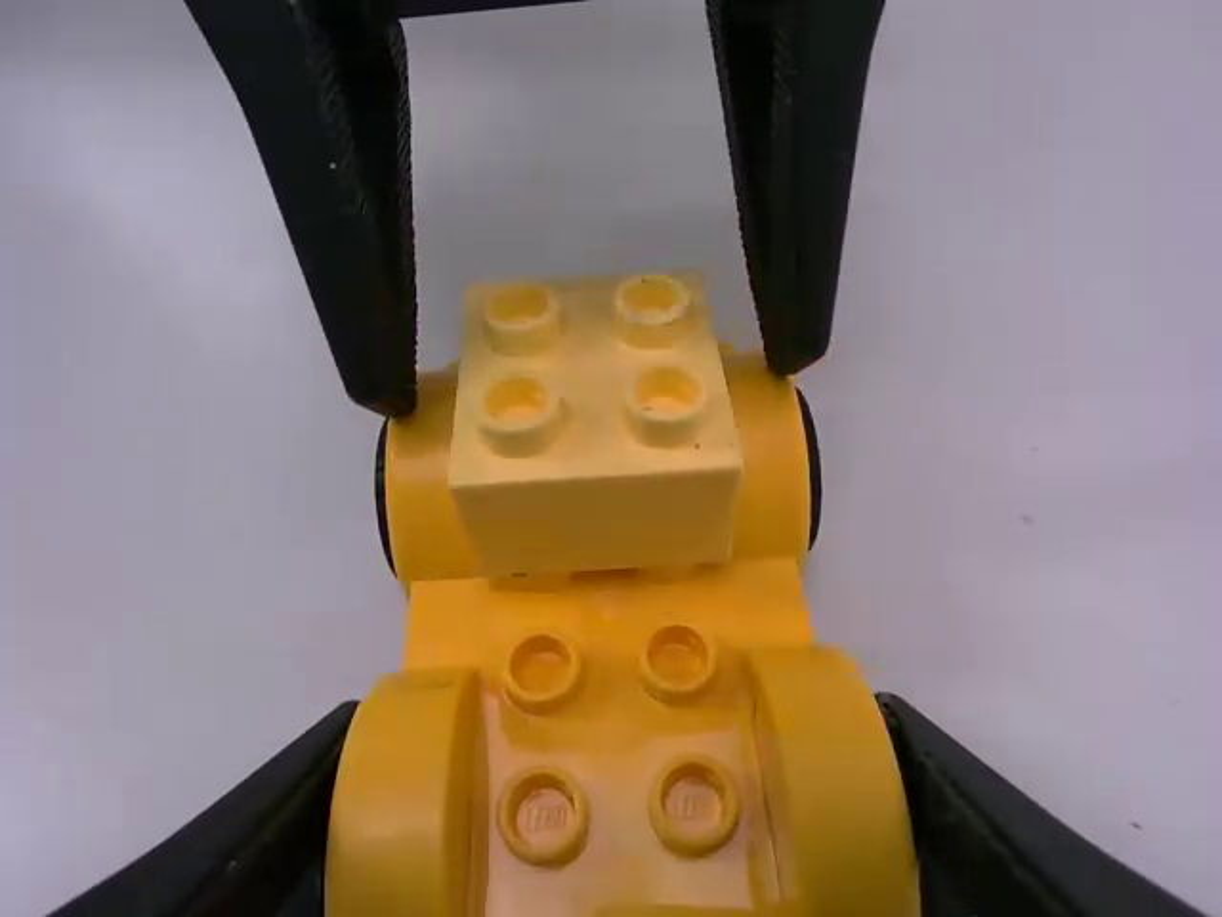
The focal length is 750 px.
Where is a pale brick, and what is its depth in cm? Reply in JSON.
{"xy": [596, 430], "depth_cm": 8.6}
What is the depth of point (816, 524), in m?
0.113
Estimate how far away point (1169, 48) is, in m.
0.213
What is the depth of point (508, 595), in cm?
9.8
